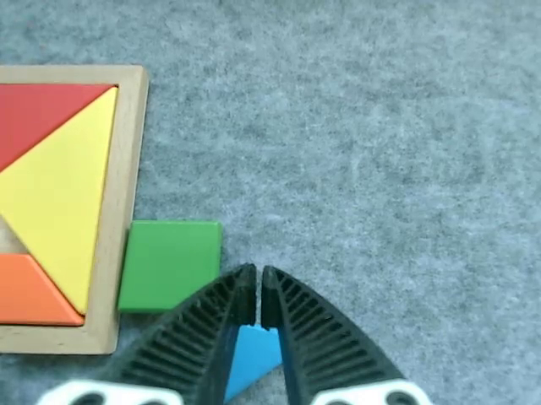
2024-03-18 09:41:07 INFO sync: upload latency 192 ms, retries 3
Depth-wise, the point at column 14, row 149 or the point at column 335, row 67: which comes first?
the point at column 14, row 149
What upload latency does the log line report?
The log line reports an upload latency of 192 ms.
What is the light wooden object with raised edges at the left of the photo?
A wooden puzzle tray
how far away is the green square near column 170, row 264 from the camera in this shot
roughly 144 mm
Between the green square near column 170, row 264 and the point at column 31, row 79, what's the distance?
roughly 106 mm
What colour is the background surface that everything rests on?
The surface is a mottled grey.
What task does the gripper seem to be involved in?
It seems to be picking up or placing pieces of a tangram-style shape puzzle.
